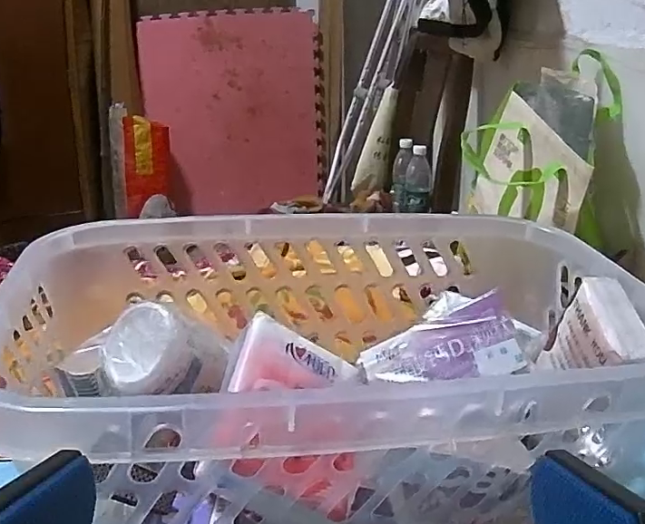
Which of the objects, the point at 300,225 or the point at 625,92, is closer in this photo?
the point at 300,225

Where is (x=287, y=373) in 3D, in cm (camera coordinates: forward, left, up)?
(25.3, 1.3, -4.2)

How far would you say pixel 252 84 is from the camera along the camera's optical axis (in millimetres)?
2702

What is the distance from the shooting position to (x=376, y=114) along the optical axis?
1871mm

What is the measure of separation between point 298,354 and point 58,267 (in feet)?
0.461

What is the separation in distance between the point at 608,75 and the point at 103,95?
1941 millimetres

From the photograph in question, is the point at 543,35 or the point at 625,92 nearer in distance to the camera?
the point at 625,92

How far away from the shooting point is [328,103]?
9.203ft

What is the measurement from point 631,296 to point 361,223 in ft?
0.489

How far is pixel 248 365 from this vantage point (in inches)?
9.74

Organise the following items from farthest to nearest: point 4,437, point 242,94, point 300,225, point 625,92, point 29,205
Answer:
point 242,94
point 29,205
point 625,92
point 300,225
point 4,437

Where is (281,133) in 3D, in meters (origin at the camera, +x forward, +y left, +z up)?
(2.789, 0.168, 0.535)

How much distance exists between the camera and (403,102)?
1.816 meters

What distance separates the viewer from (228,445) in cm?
18.5

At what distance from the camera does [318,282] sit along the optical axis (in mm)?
373

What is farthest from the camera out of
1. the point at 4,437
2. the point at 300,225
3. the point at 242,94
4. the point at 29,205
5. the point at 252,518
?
the point at 242,94

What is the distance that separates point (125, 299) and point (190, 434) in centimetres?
18.7

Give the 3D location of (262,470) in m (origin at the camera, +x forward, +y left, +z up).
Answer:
(0.208, 0.019, -0.066)

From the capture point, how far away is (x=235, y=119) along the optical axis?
2720 mm

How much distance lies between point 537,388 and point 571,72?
1057mm

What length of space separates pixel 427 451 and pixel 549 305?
0.170 meters

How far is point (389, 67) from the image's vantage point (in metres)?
1.822

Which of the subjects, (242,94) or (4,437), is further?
(242,94)
